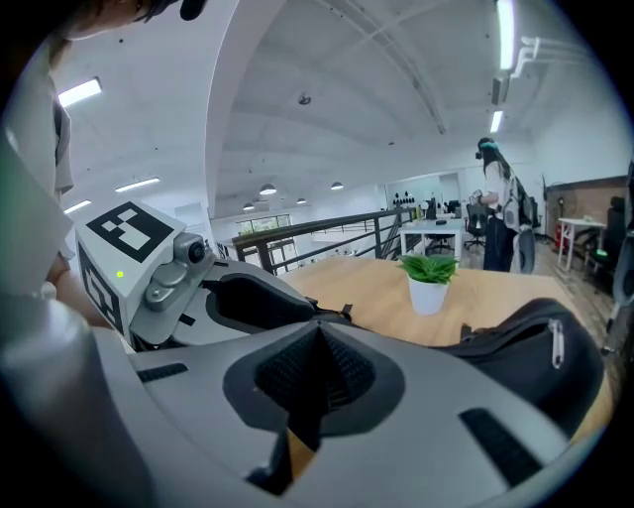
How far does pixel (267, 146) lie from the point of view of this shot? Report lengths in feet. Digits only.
12.4

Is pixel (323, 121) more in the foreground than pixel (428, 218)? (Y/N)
N.

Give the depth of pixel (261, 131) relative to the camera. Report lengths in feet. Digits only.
10.1

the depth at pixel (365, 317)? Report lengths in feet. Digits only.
1.2

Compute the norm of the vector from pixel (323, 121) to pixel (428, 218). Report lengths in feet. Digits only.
11.4

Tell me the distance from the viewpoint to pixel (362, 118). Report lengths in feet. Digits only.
10.4

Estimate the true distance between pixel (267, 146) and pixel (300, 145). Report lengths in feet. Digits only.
3.3

